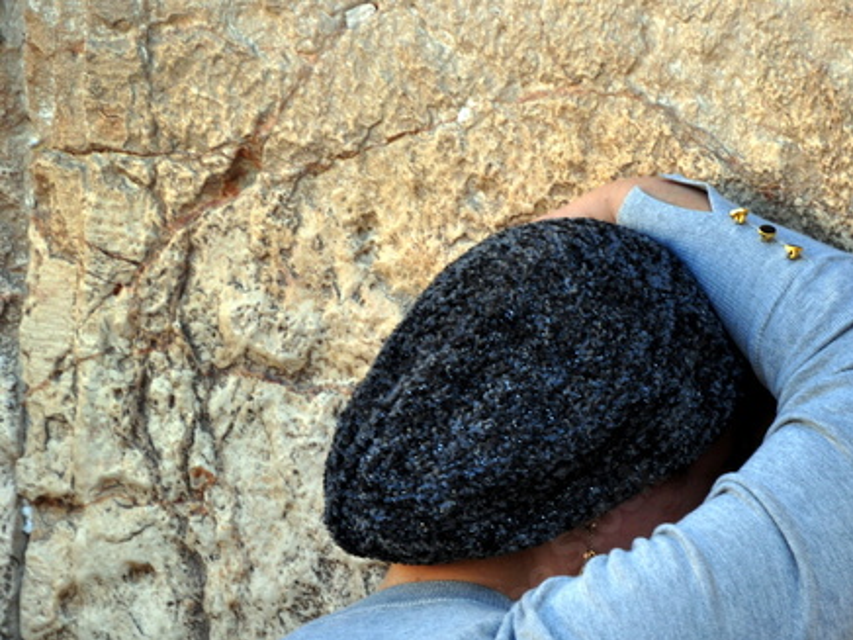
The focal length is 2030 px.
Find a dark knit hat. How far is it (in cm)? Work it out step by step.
Pixel: (529, 396)
Edge pixels: (325, 517), (701, 290)
Apparent size = sqrt((701 - 325)^2 + (517 - 290)^2) = 439 px
Actual size: about 26.0 cm
Distance = focal length * actual size / apparent size = 2030 * 26.0 / 439 = 120.2 cm
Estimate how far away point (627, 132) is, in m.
1.388
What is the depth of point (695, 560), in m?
1.118
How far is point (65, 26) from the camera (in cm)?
152.2
